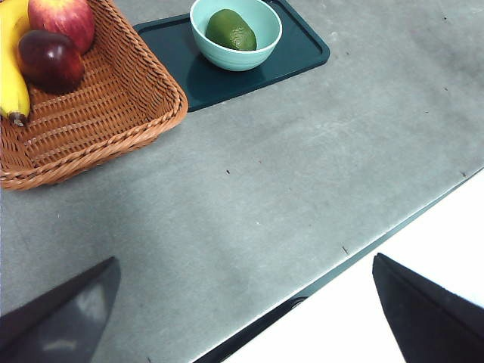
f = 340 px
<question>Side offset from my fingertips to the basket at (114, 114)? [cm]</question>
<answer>About 15.6 centimeters to the left, I think.</answer>
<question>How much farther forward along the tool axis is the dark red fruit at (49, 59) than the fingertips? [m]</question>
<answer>0.272 meters ahead.</answer>
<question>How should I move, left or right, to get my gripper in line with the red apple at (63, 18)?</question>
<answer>Left for the red apple at (63, 18).</answer>
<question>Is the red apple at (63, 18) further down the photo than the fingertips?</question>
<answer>No.</answer>
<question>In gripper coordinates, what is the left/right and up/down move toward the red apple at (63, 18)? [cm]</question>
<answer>Move the gripper 20.3 centimeters to the left and 10.7 centimeters up.</answer>
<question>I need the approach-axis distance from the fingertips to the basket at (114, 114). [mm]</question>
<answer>298 millimeters from the fingertips.</answer>
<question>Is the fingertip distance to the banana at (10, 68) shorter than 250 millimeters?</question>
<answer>No</answer>
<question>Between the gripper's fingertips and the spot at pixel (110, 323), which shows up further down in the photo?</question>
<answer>In the photo, the spot at pixel (110, 323) appears further down.</answer>
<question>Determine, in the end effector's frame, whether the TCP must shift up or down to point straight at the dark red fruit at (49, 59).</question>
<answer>It's up in the gripper's frame.</answer>
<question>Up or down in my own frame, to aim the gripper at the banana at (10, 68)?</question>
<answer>For pointing at the banana at (10, 68), the required vertical shift in the gripper's frame is up.</answer>
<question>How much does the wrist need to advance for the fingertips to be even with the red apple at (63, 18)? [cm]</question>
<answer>Something like 31.3 centimeters.</answer>
